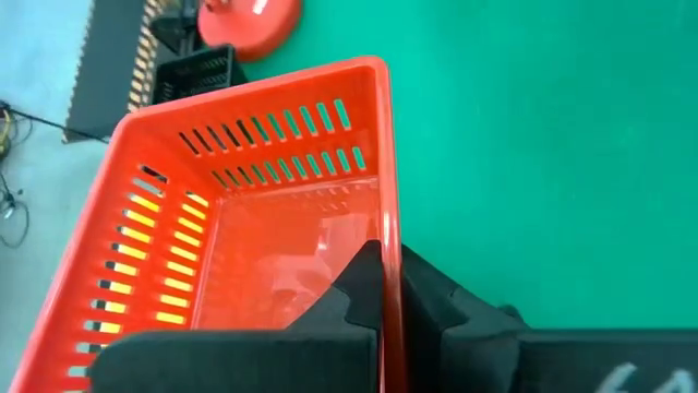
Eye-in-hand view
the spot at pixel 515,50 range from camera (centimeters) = 36.1
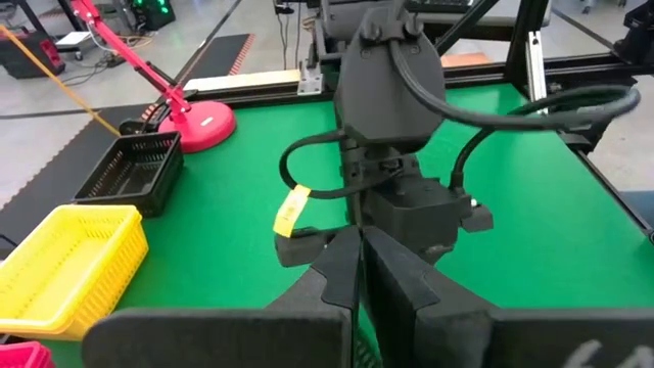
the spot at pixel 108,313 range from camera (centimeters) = 37.1
